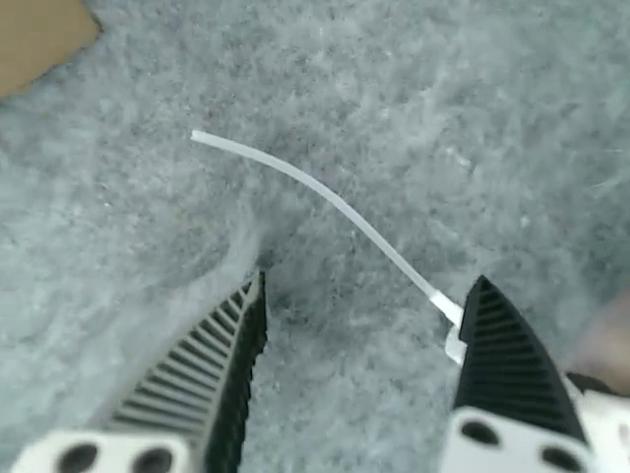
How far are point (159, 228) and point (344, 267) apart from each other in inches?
2.70

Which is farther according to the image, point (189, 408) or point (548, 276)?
point (548, 276)

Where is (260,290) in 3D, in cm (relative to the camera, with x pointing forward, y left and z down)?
(12.6, 1.5, 1.4)

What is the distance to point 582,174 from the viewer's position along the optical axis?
0.568 feet

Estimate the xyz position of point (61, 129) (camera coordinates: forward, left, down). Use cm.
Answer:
(15.8, 8.9, -3.9)

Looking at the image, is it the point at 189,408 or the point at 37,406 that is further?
the point at 37,406

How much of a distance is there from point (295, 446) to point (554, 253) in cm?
12.3

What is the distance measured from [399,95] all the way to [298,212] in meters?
0.058

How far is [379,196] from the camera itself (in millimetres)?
168

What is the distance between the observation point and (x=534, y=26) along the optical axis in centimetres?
17.1

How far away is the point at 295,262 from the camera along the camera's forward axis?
0.544ft

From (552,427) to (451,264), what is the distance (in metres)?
0.095

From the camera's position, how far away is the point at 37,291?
157 millimetres

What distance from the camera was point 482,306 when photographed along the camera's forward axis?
0.118 m

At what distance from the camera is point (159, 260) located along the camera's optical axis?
0.159 meters

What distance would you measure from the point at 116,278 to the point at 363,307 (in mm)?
90

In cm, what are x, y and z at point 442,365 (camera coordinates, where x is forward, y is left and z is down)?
(16.8, -4.9, 4.7)

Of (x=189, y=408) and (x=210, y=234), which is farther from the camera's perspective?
(x=210, y=234)

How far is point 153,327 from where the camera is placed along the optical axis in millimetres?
158

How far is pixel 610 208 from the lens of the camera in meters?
0.174
